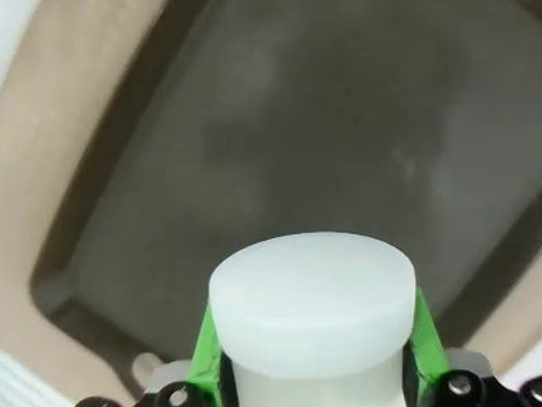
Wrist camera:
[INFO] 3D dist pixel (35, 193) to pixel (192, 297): 5.7 inches
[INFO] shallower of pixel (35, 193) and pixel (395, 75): pixel (395, 75)
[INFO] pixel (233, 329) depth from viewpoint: 4.7 inches
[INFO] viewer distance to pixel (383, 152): 12.2 inches
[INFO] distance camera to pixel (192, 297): 14.1 inches
